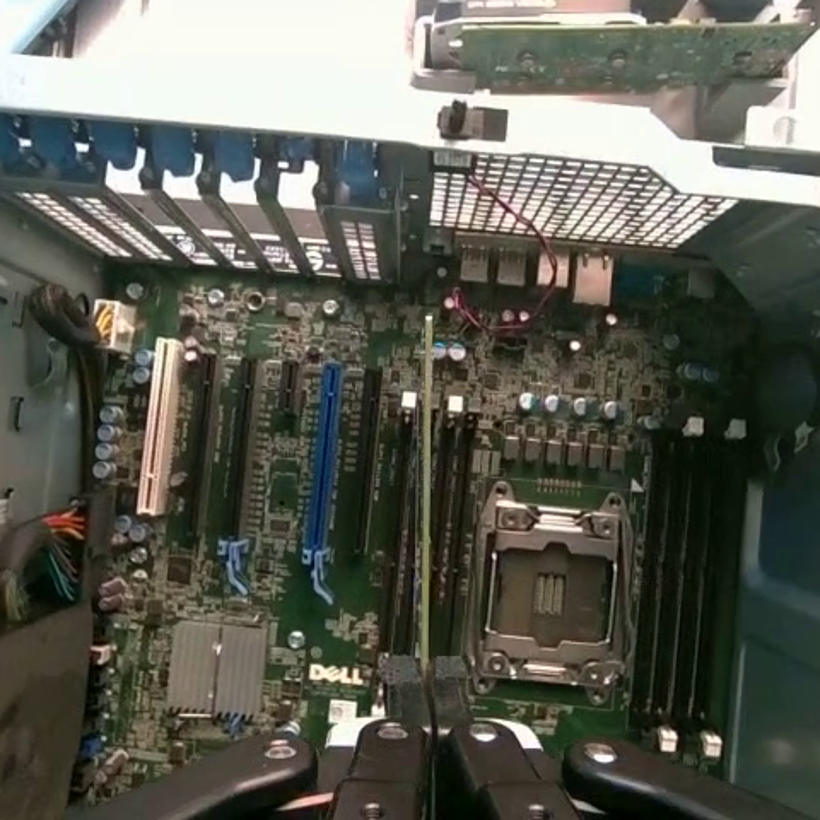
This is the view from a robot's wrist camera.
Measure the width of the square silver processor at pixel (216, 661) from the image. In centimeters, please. 4.6 cm.
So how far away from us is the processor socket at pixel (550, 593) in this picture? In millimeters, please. 326 mm.
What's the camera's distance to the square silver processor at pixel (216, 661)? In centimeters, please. 32.2 cm.
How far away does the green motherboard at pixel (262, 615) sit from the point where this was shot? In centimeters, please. 32.9 cm.
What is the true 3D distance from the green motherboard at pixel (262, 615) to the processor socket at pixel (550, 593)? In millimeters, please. 141 mm.
